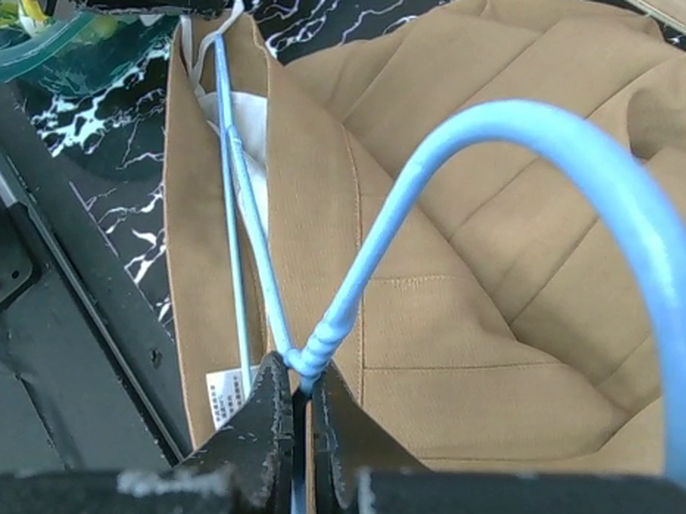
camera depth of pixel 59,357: 0.38 m
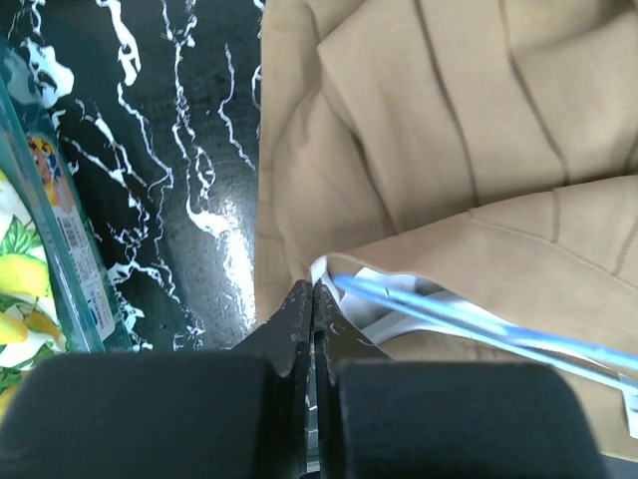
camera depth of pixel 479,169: 0.22 m
